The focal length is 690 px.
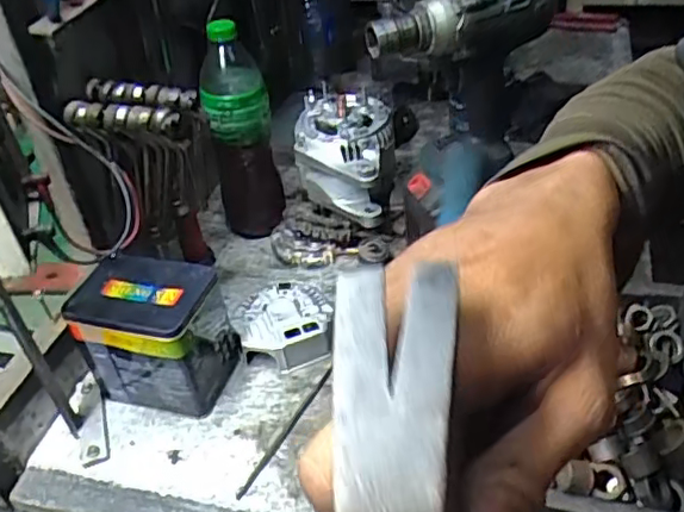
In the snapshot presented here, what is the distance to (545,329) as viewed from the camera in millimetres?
190

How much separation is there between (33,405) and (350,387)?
59.4 centimetres

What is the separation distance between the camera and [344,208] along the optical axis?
847mm

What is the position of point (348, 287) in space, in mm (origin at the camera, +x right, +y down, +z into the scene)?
(2, 9, 186)

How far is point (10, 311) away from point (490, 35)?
0.468 metres

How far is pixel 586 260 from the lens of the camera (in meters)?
0.214

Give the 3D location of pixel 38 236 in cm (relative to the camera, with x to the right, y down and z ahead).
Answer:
(-22.4, -1.5, 50.9)

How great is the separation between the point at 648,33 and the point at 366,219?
0.802 m

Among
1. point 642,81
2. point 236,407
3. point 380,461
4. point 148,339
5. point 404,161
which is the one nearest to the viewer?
point 380,461

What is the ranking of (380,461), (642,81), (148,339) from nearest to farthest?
1. (380,461)
2. (642,81)
3. (148,339)

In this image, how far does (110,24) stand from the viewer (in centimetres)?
67.4

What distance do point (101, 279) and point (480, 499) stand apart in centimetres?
55.8

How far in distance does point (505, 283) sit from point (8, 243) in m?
0.393

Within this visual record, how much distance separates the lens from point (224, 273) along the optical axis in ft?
2.840

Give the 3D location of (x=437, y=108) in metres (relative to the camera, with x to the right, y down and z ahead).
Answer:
(0.157, -0.240, 1.127)

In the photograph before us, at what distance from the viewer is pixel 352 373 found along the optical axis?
17.1 cm

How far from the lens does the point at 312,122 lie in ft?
2.837

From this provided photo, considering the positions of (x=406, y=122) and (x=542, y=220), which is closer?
(x=542, y=220)

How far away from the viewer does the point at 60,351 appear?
70.8cm

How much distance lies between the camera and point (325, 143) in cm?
82.8

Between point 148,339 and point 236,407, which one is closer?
point 148,339

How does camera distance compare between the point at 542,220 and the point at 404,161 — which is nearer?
the point at 542,220

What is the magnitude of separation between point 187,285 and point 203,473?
6.96 inches
